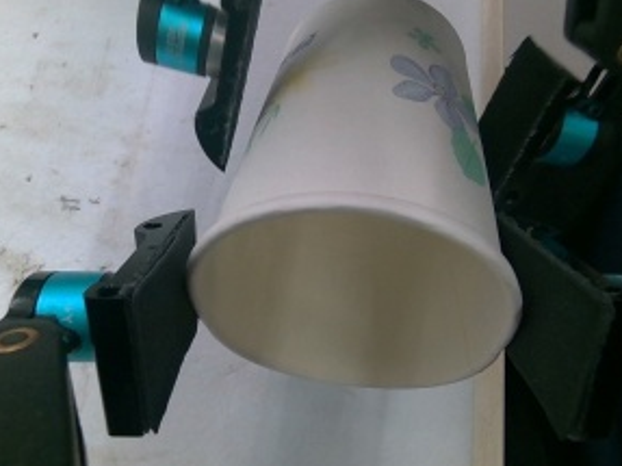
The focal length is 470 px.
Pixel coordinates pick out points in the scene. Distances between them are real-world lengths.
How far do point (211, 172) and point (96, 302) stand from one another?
12.8 centimetres

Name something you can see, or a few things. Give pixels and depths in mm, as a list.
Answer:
- white paper cup [350, 141]: 70 mm

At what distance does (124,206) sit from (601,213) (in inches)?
11.27

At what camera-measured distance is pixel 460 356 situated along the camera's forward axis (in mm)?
83

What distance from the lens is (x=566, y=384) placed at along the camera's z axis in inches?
2.72

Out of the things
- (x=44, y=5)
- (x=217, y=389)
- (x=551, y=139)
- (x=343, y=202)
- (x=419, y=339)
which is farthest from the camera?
(x=44, y=5)

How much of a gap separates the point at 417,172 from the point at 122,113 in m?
0.165

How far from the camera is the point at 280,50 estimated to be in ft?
0.683

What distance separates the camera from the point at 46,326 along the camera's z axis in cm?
7.0

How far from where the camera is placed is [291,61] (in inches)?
3.78

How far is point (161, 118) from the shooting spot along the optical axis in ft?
0.645

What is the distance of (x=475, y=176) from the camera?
76 mm

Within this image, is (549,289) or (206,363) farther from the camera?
(206,363)

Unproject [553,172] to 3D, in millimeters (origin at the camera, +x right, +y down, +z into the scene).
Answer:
(61, -15, 120)

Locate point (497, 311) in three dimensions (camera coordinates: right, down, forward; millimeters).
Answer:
(29, 12, 74)

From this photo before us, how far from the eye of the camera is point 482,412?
0.171 meters

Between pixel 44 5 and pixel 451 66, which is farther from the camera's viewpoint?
pixel 44 5

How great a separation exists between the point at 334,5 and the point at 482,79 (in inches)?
5.01
